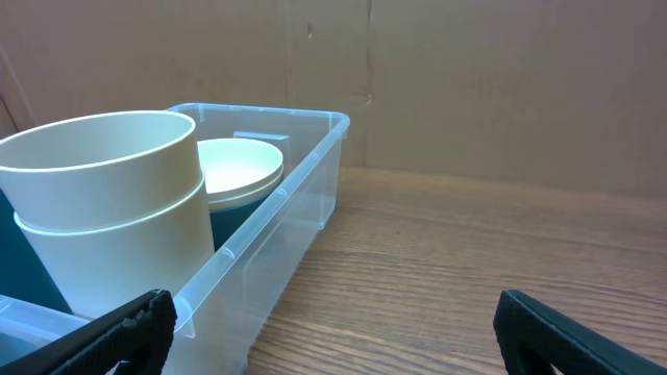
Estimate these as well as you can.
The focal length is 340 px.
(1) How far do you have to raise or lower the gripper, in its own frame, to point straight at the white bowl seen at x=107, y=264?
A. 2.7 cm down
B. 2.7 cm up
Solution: A
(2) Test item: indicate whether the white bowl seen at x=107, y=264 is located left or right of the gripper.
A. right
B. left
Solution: B
